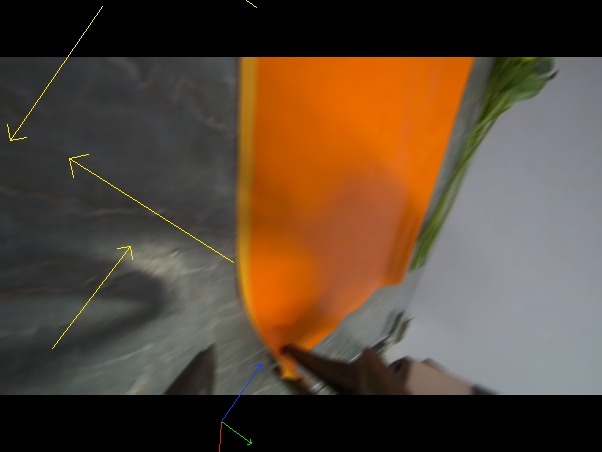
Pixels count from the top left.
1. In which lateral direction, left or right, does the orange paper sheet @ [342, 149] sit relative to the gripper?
Right, no doubt.
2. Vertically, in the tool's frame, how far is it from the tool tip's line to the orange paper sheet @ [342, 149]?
Moving 2.4 inches up aligns it.
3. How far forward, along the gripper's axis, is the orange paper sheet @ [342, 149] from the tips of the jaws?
The orange paper sheet @ [342, 149]: 3.8 inches.
